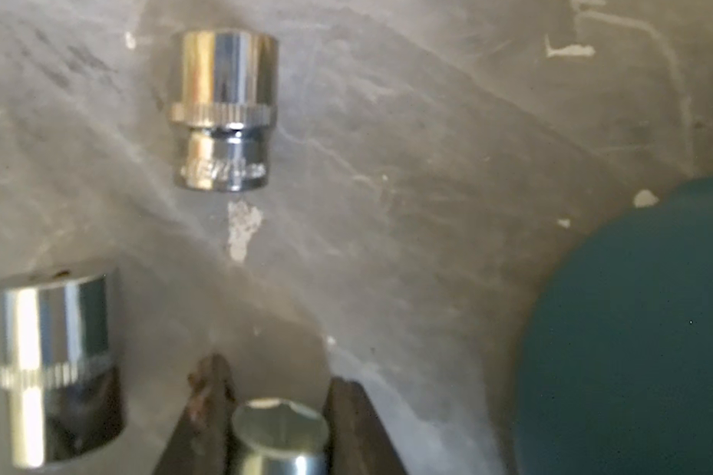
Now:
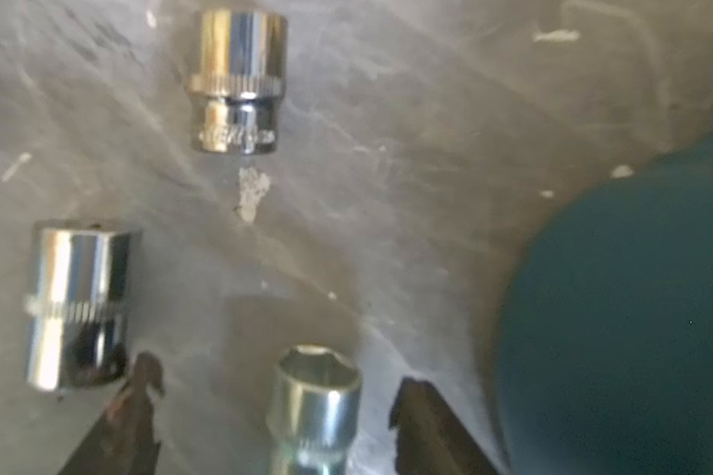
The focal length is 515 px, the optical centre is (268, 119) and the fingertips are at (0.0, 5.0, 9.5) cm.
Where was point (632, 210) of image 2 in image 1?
[656, 242]
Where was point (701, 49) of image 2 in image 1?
out of view
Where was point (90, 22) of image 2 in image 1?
[62, 45]
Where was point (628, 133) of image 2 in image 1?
[649, 154]
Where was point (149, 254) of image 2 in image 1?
[129, 299]
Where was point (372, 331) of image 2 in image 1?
[376, 380]
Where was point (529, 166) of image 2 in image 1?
[543, 192]
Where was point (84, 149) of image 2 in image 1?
[55, 184]
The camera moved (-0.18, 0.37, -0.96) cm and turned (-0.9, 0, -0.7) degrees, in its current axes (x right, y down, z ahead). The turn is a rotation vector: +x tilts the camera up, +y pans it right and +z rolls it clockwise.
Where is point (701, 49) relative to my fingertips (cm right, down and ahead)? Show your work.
Same point in image 1: out of view, so can't triangulate
Depth ≈ 13.5 cm
Right of the camera = (x − centre x) × depth / focal length = (701 − 268) × 13.5 / 515 = 11.4 cm
Down from the camera = (y − centre y) × depth / focal length = (49 − 119) × 13.5 / 515 = -1.8 cm
Offset = (right, down, depth) − fingertips = (11.4, -1.8, 13.5) − (0.0, 5.0, 9.5) = (11.4, -6.8, 4.0) cm
If I closed now, would that point be between the fingertips? no
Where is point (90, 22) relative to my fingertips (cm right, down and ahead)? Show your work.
Same point in image 1: (62, 45)
Lens distortion: small
Without the rotation = (62, 45) rotated by (0.9, 0, 0.7) degrees = (62, 34)
Parallax in x = 62 − 90 = -28 px
Pixels from centre = 62 − 268 = -206 px
Depth = (focal length × move right − pixels from centre × move ahead) / parallax = (515 × (-0.18) − (-206) × (-0.96)) / (-28) = (-92.7 − 197.76) / (-28) = -290.46 / (-28) = 10.4 cm
Right of the camera ≈ -3.6 cm
Down from the camera ≈ -1.8 cm
Offset = (right, down, depth) − fingertips = (-3.6, -1.8, 10.4) − (0.0, 5.0, 9.5) = (-3.6, -6.8, 0.9) cm
If I closed now, would that point be between the fingertips? no
